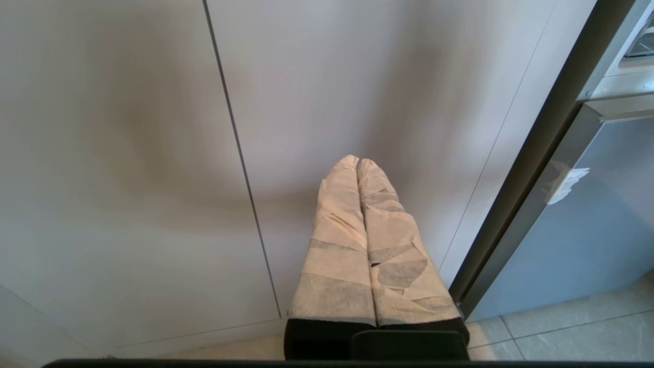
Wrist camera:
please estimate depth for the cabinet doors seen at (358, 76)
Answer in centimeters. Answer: approximately 43.9cm
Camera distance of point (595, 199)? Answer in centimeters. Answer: approximately 64.0cm
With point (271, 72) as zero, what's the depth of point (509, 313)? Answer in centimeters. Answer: approximately 61.5cm
